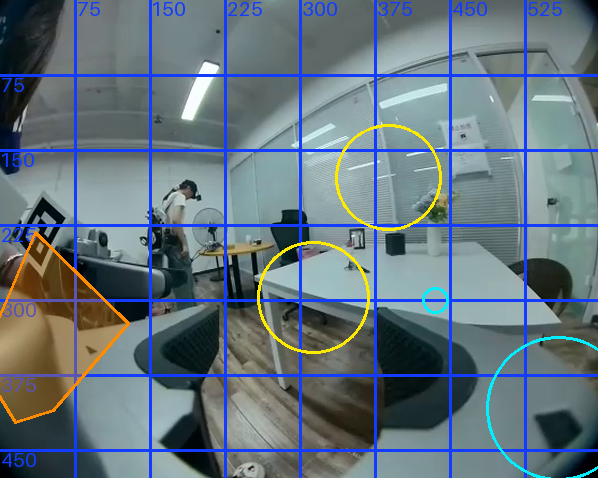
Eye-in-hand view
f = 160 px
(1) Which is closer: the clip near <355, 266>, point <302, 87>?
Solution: The clip near <355, 266>, by the look of it.
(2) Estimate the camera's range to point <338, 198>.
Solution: That's 1.72m.
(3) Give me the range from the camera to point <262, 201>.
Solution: I'd say 2.69m.
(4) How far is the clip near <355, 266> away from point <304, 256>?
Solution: roughly 1.07m
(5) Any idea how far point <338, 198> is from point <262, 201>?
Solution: It's about 1.44m.
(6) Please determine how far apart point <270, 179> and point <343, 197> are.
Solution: Approximately 1.34m.
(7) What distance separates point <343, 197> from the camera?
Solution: Looks like 1.67m.
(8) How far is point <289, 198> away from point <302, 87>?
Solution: About 1.66m apart.
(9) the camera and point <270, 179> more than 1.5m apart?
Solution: yes
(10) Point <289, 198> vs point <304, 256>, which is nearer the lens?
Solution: Should be point <304, 256>.
